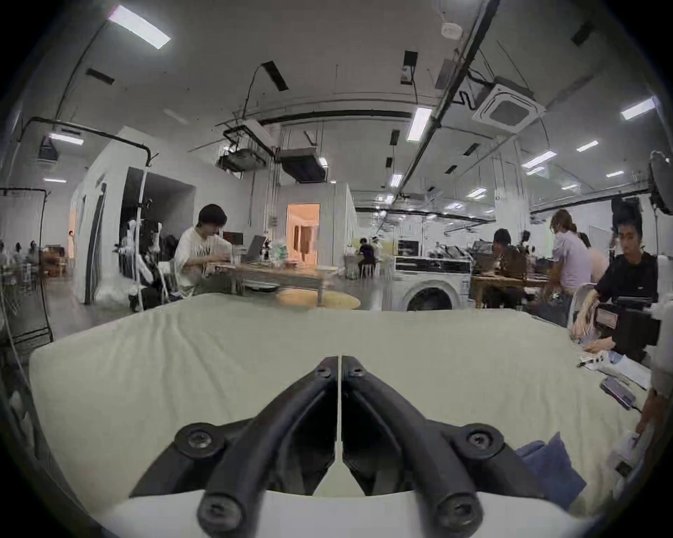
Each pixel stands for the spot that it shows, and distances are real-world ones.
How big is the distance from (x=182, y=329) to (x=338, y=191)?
622.9cm

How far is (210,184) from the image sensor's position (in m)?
4.19

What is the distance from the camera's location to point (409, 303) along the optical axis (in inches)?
52.33

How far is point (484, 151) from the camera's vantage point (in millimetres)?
5137

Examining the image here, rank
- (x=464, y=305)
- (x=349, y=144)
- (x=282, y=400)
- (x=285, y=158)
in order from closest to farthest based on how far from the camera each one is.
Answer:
(x=282, y=400)
(x=464, y=305)
(x=285, y=158)
(x=349, y=144)

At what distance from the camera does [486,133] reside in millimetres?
4347

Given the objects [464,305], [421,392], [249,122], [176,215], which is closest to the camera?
[421,392]

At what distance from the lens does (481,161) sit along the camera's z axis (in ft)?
16.74

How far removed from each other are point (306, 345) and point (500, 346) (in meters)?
0.66

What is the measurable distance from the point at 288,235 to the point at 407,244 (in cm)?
443.9

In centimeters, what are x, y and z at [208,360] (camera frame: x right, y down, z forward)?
(-32.2, 22.9, 40.3)

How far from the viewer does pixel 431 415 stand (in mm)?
276

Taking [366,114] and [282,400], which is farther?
[366,114]

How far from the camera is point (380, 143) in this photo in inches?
250.18

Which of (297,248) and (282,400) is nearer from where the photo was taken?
(282,400)

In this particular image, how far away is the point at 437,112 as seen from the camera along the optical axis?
9.302 feet

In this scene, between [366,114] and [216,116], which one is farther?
[216,116]

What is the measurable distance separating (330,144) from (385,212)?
3.40m

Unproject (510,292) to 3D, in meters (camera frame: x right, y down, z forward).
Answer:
(1.951, 0.258, 1.674)

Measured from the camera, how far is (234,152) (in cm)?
440.7

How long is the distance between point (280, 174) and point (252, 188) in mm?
1169

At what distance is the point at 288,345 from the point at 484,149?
8.50 metres

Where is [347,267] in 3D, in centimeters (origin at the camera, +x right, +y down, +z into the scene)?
(33.3, -8.3, 637.1)
